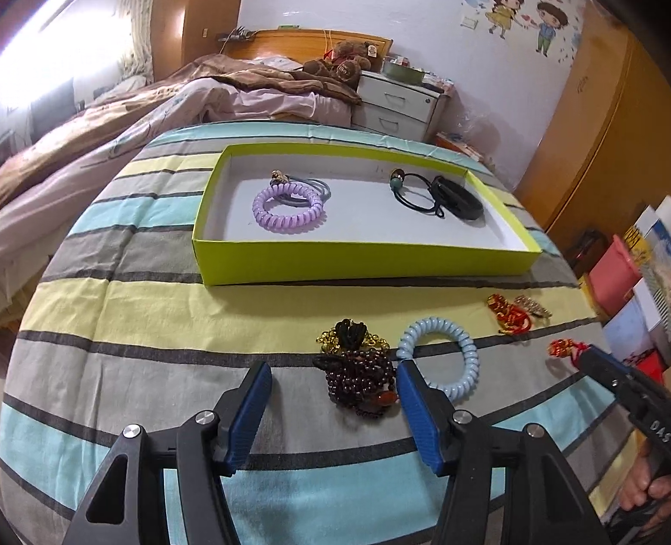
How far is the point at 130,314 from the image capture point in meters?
0.122

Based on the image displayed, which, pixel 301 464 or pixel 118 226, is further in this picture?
pixel 118 226

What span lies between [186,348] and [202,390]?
0.083 ft

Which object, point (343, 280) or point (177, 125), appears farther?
point (177, 125)

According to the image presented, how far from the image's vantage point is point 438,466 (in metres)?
0.057

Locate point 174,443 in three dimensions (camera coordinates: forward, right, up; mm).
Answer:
(59, -52, -53)

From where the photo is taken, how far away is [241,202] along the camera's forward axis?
0.685 feet

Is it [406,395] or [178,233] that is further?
[178,233]

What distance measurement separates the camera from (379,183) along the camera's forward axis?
0.879ft

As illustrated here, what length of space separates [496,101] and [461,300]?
1.655 meters

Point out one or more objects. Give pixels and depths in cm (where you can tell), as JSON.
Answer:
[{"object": "small red knot", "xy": [509, 314], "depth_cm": 17.0}, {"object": "striped bed cover", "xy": [124, 323], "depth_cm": 11.7}, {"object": "green box", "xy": [360, 264], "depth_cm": 15.8}, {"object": "purple coil ring", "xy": [289, 209]}, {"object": "dark bead bracelet", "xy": [360, 381]}, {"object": "pale blue coil ring", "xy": [440, 361]}]

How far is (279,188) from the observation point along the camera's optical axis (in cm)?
21.0

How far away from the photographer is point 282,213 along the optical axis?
203mm

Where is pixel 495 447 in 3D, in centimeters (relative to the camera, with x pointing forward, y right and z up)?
(5.8, 5.1, -5.3)

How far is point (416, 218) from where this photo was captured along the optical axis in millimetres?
234

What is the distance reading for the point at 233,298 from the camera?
14.5 centimetres

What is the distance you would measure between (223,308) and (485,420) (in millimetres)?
165

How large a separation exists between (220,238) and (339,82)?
134.4cm
